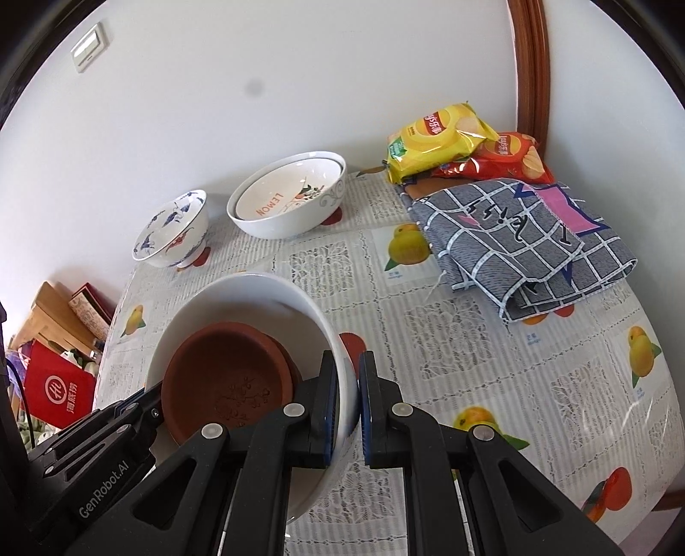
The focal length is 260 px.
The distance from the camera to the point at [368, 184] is 43.3 cm.
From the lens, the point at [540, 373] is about 19.5 cm away.
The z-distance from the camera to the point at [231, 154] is 42.1 cm.
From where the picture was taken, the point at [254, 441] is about 6.2 cm away.
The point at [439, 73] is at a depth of 34.6 cm.
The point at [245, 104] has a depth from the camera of 35.6 cm.
